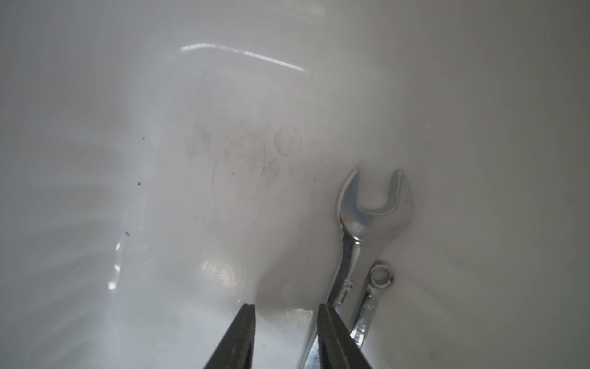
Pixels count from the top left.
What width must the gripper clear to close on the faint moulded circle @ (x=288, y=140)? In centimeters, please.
1.2 centimeters.

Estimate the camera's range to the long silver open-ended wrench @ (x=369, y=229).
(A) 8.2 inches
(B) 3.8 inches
(B)

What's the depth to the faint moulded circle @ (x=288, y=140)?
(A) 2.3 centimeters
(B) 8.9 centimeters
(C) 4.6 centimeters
(B)

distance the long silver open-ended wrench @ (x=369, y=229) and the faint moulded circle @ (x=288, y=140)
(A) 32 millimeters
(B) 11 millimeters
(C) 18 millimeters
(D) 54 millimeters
(D)

